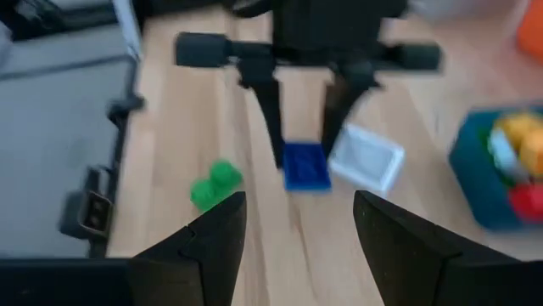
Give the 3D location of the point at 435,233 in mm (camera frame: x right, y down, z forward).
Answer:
(41, 20, 68)

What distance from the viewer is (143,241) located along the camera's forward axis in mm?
322

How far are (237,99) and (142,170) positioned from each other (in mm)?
170

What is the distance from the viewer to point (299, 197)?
0.331 m

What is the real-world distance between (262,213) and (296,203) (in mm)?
42

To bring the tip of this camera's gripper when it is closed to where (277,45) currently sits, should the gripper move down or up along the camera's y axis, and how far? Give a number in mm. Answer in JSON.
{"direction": "up", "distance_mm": 95}

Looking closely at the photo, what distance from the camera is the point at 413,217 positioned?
79 mm

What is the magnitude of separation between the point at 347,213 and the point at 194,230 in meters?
0.270

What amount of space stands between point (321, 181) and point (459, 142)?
0.648 feet

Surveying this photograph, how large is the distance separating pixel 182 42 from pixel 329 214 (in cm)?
23.4

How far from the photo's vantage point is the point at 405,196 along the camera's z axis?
317mm

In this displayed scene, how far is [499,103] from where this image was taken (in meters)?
0.370

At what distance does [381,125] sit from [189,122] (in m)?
0.273

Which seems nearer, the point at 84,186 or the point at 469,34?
the point at 84,186

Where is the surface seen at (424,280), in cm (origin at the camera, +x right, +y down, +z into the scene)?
(3.5, 2.9, 6.3)

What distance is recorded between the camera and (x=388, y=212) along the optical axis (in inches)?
3.23

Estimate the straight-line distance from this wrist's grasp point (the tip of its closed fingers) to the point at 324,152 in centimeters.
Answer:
12.5

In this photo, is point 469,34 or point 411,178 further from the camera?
point 469,34

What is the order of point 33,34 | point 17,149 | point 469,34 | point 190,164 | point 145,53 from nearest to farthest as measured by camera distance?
point 190,164 → point 469,34 → point 145,53 → point 33,34 → point 17,149

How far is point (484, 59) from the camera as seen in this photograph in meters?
0.412

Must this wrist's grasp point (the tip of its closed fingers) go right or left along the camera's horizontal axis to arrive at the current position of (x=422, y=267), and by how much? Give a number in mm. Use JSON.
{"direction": "right", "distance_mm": 25}

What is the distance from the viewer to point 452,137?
0.351 meters

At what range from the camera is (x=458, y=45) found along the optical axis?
43.3 cm

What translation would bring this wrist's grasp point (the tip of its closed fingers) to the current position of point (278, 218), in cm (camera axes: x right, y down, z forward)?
(-0.3, 5.5, 21.1)

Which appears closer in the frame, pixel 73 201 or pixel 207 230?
pixel 207 230

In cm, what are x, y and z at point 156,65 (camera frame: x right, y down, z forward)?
(-20.5, -15.7, 48.2)

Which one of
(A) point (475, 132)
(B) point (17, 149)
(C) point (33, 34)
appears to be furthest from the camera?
(B) point (17, 149)
